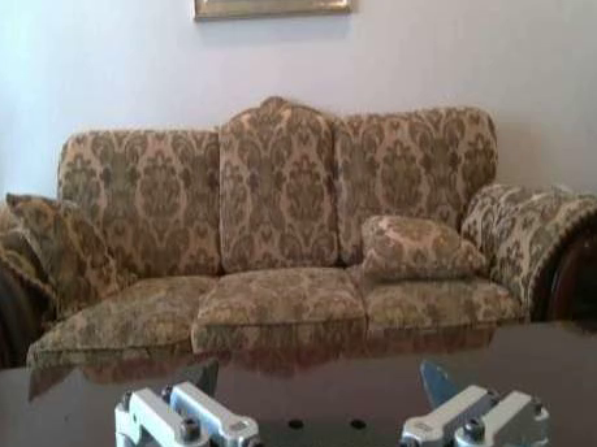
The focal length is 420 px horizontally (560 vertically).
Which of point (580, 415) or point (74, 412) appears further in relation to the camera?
point (74, 412)

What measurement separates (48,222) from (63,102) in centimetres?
94.0

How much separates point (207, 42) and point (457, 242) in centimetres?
148.5

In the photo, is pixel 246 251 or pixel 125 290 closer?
pixel 125 290

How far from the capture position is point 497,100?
7.477 feet

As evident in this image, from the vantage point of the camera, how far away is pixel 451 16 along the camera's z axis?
2249mm

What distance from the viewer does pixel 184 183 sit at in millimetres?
1980

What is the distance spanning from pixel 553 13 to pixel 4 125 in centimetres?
296.1

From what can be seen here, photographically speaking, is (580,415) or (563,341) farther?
(563,341)

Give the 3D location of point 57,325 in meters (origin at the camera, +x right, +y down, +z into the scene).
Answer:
(-0.828, 0.264, 1.435)

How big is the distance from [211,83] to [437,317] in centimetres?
150.6

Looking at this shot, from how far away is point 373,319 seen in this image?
1.370m

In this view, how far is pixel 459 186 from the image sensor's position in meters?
1.971

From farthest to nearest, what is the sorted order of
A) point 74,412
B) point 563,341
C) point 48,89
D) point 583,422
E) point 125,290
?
point 48,89 > point 125,290 > point 563,341 > point 74,412 > point 583,422

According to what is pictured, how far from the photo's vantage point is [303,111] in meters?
2.072

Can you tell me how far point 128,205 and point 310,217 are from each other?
84.5cm

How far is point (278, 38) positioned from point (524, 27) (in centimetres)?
130.3

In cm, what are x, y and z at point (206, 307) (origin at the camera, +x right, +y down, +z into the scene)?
(-32.0, 21.8, 145.5)

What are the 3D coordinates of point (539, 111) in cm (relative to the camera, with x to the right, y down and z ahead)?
(129.2, -45.2, 228.1)

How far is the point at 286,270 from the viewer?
1842 mm

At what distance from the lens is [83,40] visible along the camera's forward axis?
87.62 inches

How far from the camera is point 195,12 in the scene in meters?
2.219

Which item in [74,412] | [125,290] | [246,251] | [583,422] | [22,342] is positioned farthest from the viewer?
[246,251]
